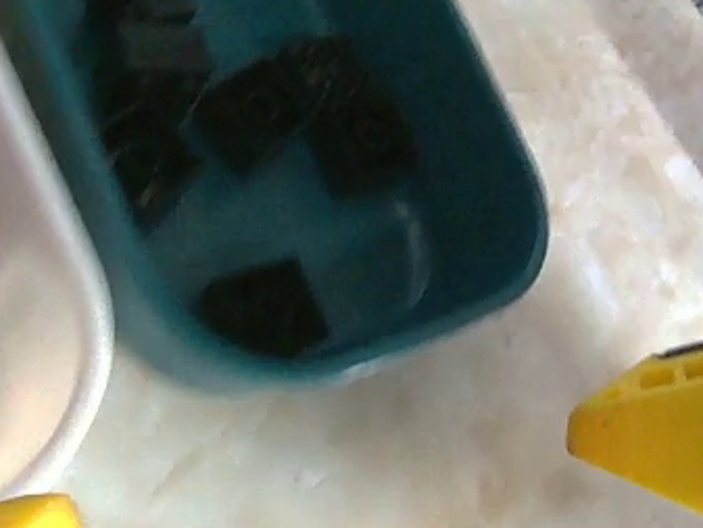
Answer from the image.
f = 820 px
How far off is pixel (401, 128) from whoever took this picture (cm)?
Roughly 34.2 cm from the viewpoint.

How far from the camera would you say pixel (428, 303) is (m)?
It's 0.332 m away.

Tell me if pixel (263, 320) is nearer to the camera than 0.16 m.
no

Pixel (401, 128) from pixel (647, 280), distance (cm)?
Estimated: 16.9 cm.

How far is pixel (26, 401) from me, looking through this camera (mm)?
I'd estimate 236 mm.

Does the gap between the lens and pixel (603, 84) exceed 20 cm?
yes

